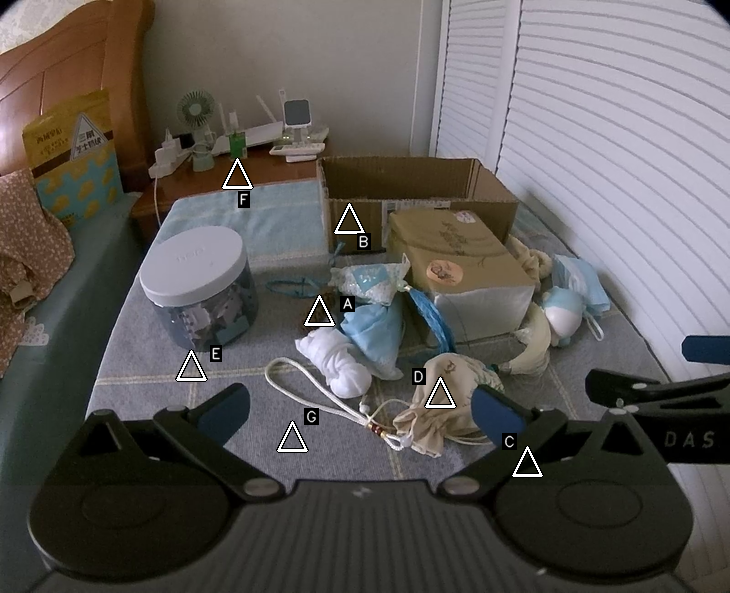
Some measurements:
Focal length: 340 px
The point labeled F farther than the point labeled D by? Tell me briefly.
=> Around 480 millimeters deeper.
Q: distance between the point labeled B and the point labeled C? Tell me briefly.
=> Straight line: 304 millimeters.
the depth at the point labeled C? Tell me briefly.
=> Roughly 66 millimeters.
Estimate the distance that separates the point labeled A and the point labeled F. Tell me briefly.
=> Roughly 593 millimeters in a straight line.
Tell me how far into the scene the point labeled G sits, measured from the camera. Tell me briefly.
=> 223 millimeters or so.
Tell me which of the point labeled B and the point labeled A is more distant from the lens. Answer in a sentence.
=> The point labeled B is deeper.
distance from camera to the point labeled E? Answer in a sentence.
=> I'd estimate 264 millimeters.
